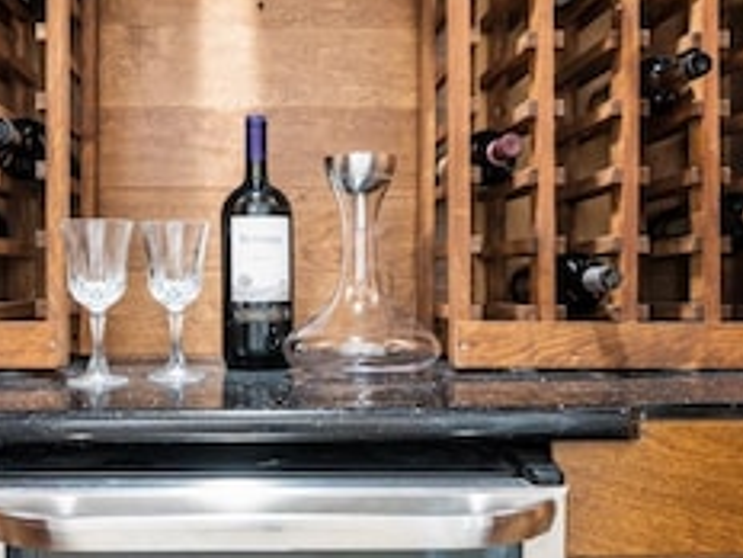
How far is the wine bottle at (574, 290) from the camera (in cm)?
133.0
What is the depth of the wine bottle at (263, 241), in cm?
128.2
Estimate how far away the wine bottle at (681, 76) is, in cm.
127.7
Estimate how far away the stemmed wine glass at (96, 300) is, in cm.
116.3
